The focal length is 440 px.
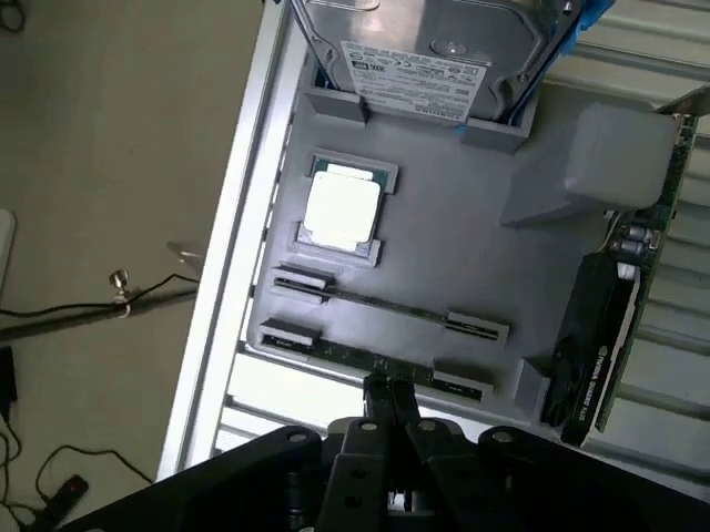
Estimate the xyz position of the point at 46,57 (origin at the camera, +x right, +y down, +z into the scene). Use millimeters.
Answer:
(-874, -608, 1225)

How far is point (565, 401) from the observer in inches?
8.38

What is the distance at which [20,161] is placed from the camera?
1.242 metres

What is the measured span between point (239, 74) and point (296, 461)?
3.995 feet

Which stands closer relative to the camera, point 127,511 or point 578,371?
point 127,511

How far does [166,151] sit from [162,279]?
0.348 metres

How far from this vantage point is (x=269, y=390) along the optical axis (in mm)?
298

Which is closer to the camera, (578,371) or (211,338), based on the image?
(578,371)

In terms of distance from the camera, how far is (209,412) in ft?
0.992

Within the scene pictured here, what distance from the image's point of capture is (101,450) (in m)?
1.243

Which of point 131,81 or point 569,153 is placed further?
point 131,81

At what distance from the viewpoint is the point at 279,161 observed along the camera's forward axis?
0.964 feet

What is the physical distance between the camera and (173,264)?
1173 mm

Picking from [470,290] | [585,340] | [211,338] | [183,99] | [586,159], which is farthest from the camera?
[183,99]

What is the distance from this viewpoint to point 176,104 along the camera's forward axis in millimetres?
1167

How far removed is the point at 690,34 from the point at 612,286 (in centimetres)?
18.3

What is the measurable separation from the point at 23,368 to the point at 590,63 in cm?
157.0

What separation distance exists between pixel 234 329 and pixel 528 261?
19.7 centimetres

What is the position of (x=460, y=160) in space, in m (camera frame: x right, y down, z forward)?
(0.066, -0.069, 0.270)

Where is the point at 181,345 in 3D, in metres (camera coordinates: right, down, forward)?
(-0.477, 0.205, 1.203)

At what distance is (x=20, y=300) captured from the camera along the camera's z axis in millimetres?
1253

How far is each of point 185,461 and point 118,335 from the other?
1.069 meters

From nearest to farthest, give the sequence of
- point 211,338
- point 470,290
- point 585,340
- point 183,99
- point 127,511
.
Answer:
1. point 127,511
2. point 585,340
3. point 470,290
4. point 211,338
5. point 183,99
